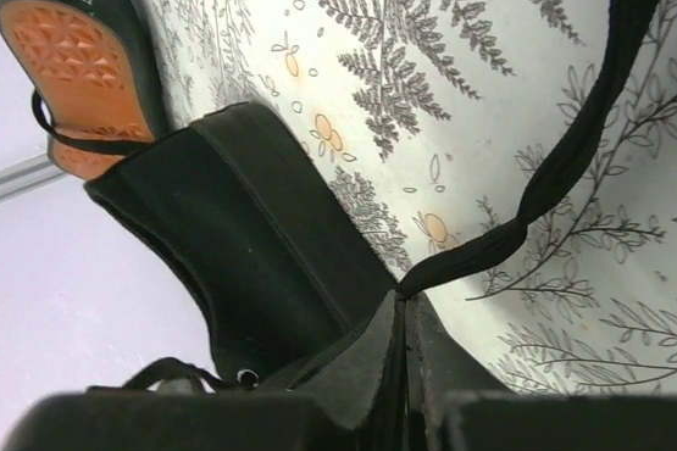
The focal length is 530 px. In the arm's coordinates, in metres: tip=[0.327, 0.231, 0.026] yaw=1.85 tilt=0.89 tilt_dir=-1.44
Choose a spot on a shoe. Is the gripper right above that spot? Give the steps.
Shoe: at (76, 37)
Where the gripper would land: (463, 267)
Offset right in the image ≈ -0.247 m
Offset up in the image ≈ 0.007 m
Image right, in the arm's axes = (cos(yaw), sin(yaw)) = (cos(1.85), sin(1.85)) = (-0.276, 0.961)
Image up, in the arm's axes = (-sin(yaw), cos(yaw)) = (-0.961, -0.276)
Move = offset right * image right + offset up * image up = -0.247 * (-0.276, 0.961) + 0.007 * (-0.961, -0.276) = (0.061, -0.239) m
Goal = tip + move = (0.327, 0.231) + (0.061, -0.239) = (0.388, -0.008) m
Distance to move = sqrt(0.061^2 + (-0.239)^2) = 0.247 m
Lined up (within 0.02 m)? 0.247 >= 0.02, so no
